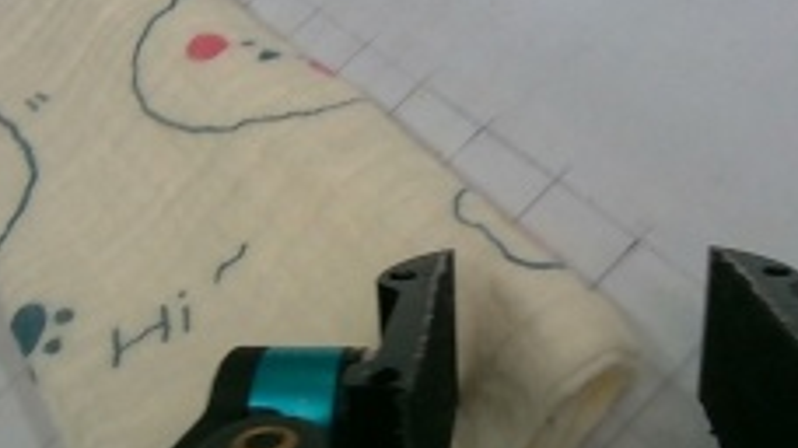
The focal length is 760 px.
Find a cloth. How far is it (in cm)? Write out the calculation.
Position in the image: (187, 194)
Endpoints: (17, 340), (275, 36)
Span in the image = √((275 − 17)² + (340 − 36)²) = 399 px
True span ≈ 7.2 cm
Depth = focal length × true span ÷ span in the image = 760 × 7.2 ÷ 399 = 13.7 cm
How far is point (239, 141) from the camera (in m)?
0.129
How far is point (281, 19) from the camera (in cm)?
17.5
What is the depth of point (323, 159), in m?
0.120
